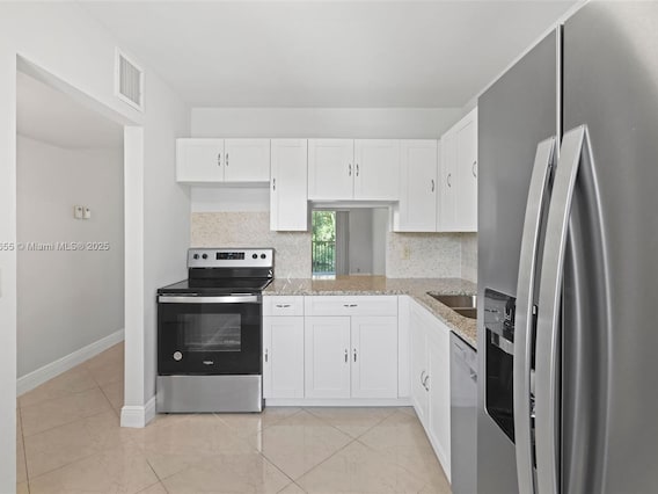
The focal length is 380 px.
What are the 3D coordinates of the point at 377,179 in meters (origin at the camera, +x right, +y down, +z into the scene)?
(0.41, -0.58, 3.19)

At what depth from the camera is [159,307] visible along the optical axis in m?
2.78

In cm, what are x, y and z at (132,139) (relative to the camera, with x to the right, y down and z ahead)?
(-136, -74, 261)

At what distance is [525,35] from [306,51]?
4.39 ft

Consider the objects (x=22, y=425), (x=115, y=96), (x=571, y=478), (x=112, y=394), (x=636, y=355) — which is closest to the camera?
(x=636, y=355)

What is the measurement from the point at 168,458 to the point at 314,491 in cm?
94

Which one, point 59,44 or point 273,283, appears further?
point 273,283

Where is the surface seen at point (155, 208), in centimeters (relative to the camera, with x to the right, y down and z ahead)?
(-130, -29, 282)

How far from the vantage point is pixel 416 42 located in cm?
232

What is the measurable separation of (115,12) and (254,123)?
153 centimetres

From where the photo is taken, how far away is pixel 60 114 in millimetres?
2872

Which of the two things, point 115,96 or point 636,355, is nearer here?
point 636,355

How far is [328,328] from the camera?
9.36 feet

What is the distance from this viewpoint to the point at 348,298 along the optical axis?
2.86 metres

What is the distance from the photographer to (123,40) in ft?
7.61

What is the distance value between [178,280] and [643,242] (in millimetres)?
3238

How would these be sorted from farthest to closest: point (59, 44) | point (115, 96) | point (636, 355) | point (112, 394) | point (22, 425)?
point (112, 394), point (22, 425), point (115, 96), point (59, 44), point (636, 355)

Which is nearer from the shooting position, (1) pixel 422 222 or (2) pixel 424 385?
(2) pixel 424 385

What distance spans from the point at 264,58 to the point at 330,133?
1.08 metres

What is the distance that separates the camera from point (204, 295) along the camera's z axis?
2758 mm

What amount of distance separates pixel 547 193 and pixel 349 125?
300 cm

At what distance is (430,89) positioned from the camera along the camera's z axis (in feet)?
10.0

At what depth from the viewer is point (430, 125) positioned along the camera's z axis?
138 inches
